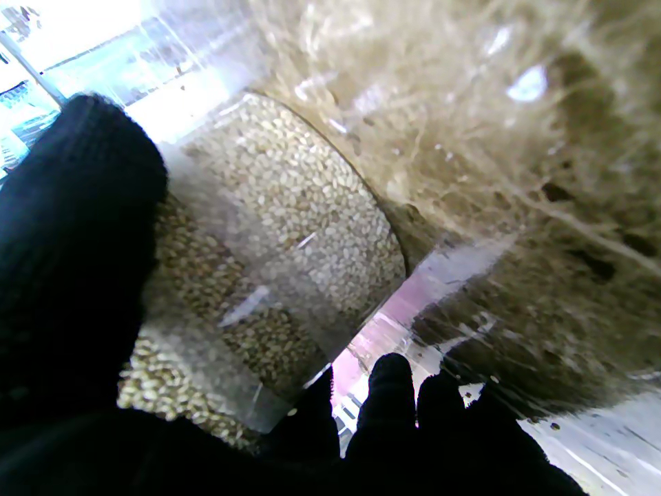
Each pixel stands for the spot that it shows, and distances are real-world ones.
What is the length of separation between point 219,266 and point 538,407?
0.346 ft

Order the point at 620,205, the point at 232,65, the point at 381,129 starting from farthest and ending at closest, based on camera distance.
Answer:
1. the point at 232,65
2. the point at 381,129
3. the point at 620,205

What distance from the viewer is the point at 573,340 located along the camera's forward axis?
0.249 feet

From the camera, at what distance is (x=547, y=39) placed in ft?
0.136

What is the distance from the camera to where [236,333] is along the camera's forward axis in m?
0.084

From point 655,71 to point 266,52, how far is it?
76mm

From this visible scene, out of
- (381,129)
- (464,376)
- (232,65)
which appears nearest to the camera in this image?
(381,129)

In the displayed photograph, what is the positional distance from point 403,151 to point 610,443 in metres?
0.098

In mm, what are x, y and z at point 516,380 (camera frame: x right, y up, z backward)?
(58, -41, -112)

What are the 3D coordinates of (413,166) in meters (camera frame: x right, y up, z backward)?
(0.017, 0.017, -0.077)

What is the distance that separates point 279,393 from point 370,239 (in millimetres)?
44

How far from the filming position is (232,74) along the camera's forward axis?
0.359 feet

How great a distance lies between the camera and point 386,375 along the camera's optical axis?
0.120 meters

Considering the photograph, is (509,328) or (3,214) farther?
(509,328)

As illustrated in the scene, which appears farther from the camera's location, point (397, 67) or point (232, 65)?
point (232, 65)

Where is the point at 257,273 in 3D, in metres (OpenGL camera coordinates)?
(-0.016, -0.006, -0.086)

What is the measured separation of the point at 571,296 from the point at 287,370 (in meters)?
0.064

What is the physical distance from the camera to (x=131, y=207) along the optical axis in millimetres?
70

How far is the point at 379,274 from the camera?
0.335 feet

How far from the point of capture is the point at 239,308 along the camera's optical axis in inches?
3.33

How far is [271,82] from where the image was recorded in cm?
9.6

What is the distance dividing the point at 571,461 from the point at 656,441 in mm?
55

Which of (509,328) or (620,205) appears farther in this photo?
(509,328)
